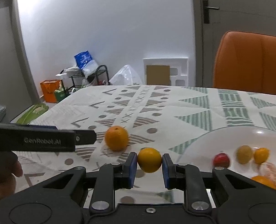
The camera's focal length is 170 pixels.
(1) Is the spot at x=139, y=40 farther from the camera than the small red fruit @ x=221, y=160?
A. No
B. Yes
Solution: B
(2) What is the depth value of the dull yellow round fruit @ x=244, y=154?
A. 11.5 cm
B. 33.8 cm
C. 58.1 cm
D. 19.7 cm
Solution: D
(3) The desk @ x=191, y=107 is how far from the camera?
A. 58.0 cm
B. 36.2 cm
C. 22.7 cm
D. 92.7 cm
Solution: B
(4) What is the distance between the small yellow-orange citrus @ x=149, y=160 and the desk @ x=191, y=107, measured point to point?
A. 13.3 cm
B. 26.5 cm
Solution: B
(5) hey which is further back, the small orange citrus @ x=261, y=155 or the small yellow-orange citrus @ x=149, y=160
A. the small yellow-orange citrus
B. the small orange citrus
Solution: B
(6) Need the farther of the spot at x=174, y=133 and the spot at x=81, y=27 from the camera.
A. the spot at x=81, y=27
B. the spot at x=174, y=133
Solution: A
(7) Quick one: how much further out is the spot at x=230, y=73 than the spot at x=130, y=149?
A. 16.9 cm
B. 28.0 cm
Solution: B
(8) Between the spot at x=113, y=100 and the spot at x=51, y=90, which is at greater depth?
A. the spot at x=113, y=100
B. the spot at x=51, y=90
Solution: B
